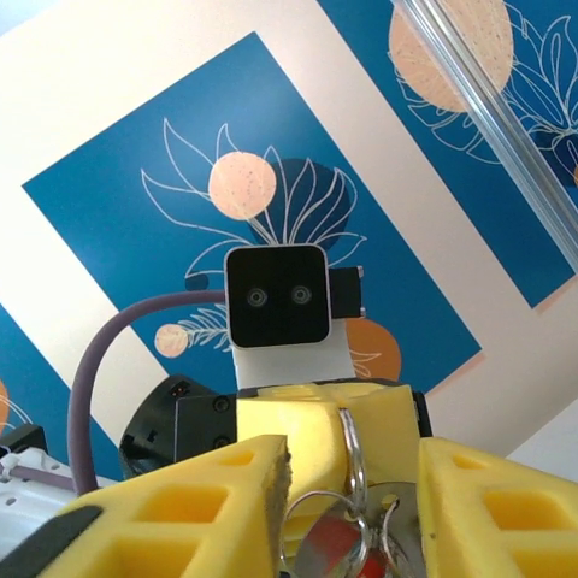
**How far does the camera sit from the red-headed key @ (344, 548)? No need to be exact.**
As far as I can tell, the red-headed key @ (344, 548) is 11 centimeters from the camera.

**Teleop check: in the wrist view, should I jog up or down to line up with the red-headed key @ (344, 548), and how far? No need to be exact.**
The tool-frame vertical offset from the gripper line to the red-headed key @ (344, 548) comes out to 3 centimeters down.

